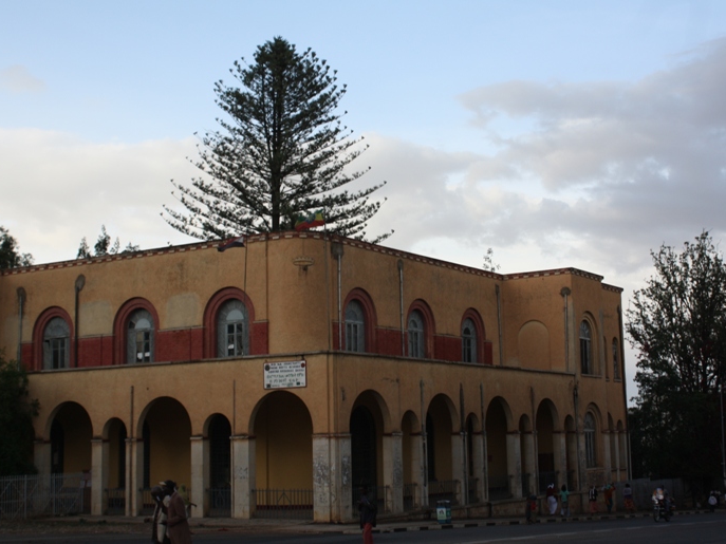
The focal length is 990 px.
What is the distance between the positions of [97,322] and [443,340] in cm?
1174

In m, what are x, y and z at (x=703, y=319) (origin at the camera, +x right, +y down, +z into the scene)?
(15.75, 2.20, 45.98)

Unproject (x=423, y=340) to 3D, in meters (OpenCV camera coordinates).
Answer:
(2.07, 2.36, 34.07)

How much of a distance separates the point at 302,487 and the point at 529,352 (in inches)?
516

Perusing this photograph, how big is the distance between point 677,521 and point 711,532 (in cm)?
743

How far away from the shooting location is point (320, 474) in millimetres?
24917

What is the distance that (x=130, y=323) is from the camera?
32.3 m

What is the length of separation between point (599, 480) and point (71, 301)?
2038 cm

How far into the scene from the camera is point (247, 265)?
29.8m

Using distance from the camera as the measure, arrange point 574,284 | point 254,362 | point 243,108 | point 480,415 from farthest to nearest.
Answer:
point 243,108, point 574,284, point 480,415, point 254,362

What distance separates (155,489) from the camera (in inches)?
516

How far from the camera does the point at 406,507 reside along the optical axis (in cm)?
2758

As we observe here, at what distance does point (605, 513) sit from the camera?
35.7m

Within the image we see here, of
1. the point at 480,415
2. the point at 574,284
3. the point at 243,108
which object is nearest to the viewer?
the point at 480,415

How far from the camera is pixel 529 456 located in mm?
33246

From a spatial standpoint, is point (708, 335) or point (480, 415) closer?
point (480, 415)

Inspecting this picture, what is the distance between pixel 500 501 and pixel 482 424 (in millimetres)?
2455

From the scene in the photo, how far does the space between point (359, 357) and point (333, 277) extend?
13.8 ft

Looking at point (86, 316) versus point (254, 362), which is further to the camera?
point (86, 316)

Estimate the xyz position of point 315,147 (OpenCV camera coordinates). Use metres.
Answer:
(-2.18, -5.72, 45.46)

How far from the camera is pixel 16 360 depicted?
3143 centimetres

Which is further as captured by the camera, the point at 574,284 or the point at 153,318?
the point at 574,284

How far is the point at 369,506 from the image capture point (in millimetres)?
18126
